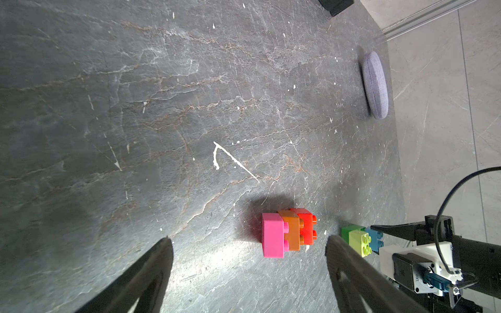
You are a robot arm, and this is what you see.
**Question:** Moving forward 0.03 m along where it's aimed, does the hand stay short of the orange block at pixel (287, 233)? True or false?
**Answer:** true

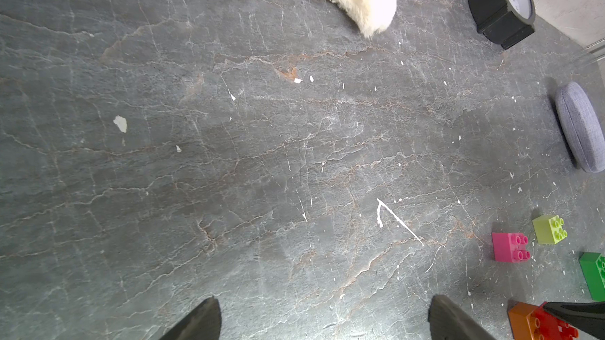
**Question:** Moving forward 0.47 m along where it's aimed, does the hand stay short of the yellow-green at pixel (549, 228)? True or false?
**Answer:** false

